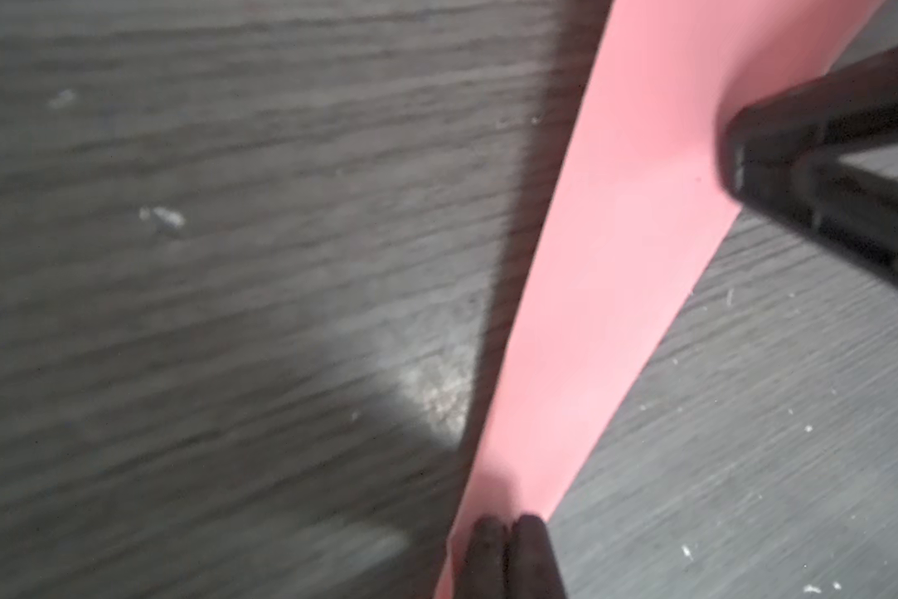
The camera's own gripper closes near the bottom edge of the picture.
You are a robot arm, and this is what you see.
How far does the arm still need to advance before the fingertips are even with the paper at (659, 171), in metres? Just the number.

0.031

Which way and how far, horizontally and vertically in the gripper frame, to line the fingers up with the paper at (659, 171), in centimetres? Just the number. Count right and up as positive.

+2.9, +5.3

